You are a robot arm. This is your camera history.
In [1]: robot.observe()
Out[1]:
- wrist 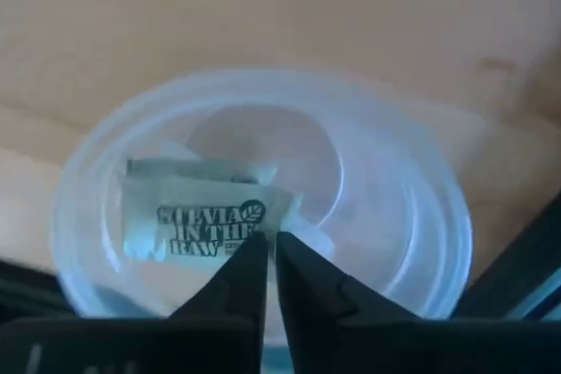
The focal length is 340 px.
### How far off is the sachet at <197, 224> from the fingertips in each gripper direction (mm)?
left 26, up 3, forward 8

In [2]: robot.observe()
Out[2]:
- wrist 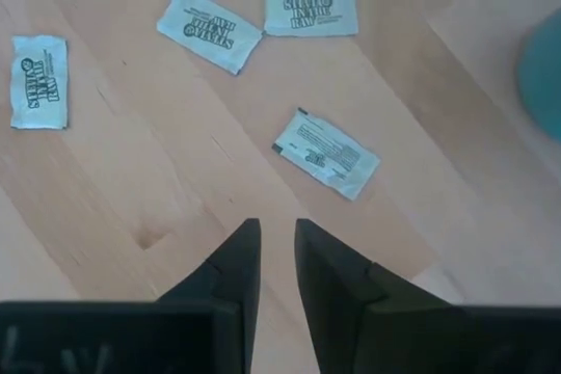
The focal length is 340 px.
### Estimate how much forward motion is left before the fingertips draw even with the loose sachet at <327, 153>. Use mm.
110

